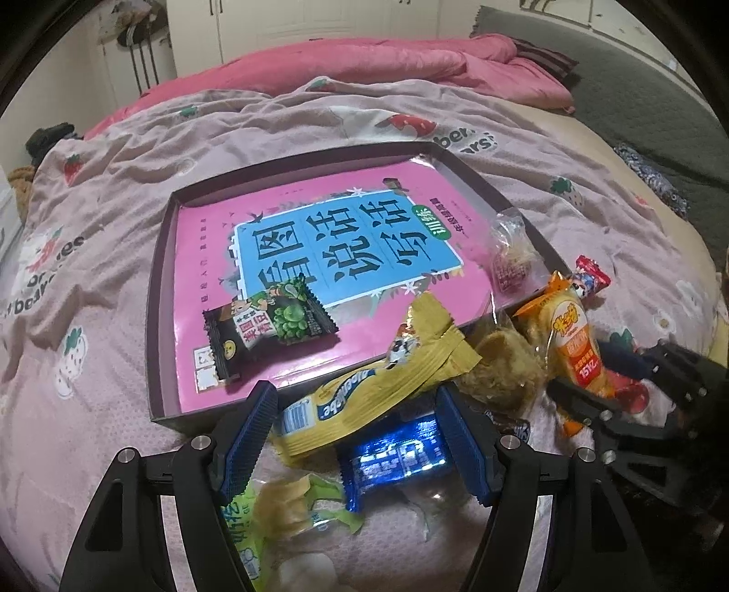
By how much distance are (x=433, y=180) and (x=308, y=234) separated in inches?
6.08

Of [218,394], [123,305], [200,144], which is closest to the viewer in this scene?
[218,394]

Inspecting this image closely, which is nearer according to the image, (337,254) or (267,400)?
(267,400)

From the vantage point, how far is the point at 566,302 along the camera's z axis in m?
0.145

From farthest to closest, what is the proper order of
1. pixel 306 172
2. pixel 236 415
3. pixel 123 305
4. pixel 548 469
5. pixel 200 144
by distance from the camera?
1. pixel 200 144
2. pixel 306 172
3. pixel 123 305
4. pixel 236 415
5. pixel 548 469

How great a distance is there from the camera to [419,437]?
0.114 meters

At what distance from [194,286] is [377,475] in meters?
0.181

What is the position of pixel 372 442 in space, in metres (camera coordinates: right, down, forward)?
(0.006, 0.059, 0.117)

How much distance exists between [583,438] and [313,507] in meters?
0.178

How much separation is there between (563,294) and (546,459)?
12.5cm

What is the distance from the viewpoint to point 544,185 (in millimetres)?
285

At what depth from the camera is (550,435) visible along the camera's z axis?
0.139 m

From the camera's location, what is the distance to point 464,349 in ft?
0.383

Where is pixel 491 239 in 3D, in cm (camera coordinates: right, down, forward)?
(10.2, -5.6, 19.4)

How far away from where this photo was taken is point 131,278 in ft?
0.626

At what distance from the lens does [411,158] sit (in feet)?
0.956

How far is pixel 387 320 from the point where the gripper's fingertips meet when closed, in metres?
0.061

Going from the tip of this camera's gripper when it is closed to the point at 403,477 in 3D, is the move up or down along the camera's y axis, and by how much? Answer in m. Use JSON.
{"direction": "down", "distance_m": 0.035}

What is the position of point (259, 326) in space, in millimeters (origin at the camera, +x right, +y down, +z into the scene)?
(-55, 8, 150)

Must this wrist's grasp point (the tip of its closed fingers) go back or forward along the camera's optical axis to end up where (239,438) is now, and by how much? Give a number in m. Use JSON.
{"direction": "back", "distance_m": 0.054}

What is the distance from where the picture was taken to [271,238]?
0.722ft

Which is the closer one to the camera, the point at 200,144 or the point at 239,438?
the point at 239,438

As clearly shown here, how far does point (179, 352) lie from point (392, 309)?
147 millimetres

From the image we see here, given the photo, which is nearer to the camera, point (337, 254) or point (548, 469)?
point (548, 469)

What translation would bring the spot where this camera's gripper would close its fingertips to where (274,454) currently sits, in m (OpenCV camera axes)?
(-0.046, 0.043, 0.005)

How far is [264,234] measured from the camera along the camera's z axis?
223 millimetres

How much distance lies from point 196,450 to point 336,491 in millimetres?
79
